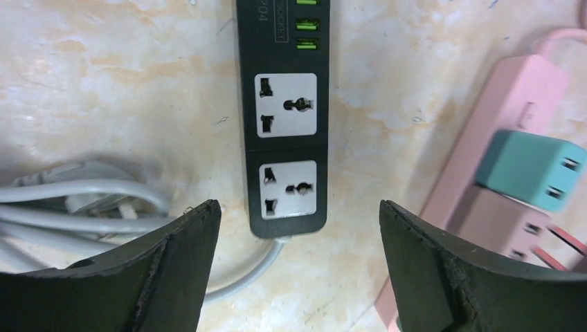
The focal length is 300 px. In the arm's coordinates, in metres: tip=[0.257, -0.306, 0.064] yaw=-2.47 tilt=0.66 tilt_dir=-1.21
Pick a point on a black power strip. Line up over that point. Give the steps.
Black power strip: at (284, 25)
Where the gripper would land: (286, 187)
Gap right in the image ≈ -0.002 m
Gap up in the image ≈ 0.088 m
Image right, in the arm's axes = (cos(yaw), sin(yaw)) = (cos(-2.47), sin(-2.47)) = (-0.783, -0.622)
Image up, in the arm's axes = (-sin(yaw), cos(yaw)) = (0.622, -0.783)
Move = gap right × image right + gap up × image up = -0.002 × (-0.783, -0.622) + 0.088 × (0.622, -0.783) = (0.056, -0.068) m
Goal = tip + move = (0.257, -0.306) + (0.056, -0.068) = (0.313, -0.374) m
Distance to move = √(0.056² + (-0.068)²) = 0.088 m
Lined up already (within 0.02 m)? 0.088 ≥ 0.02, so no
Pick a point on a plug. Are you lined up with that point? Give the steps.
Plug: at (531, 169)
Where the gripper would land: (286, 187)
Gap right in the image ≈ 0.140 m
Gap up in the image ≈ 0.011 m
Image right, in the arm's axes = (cos(yaw), sin(yaw)) = (cos(-2.47), sin(-2.47)) = (-0.783, -0.622)
Image up, in the arm's axes = (-sin(yaw), cos(yaw)) = (0.622, -0.783)
Move = gap right × image right + gap up × image up = 0.140 × (-0.783, -0.622) + 0.011 × (0.622, -0.783) = (-0.103, -0.096) m
Goal = tip + move = (0.257, -0.306) + (-0.103, -0.096) = (0.154, -0.402) m
Distance to move = √((-0.103)² + (-0.096)²) = 0.141 m
Lined up (within 0.02 m)? 0.141 ≥ 0.02, so no
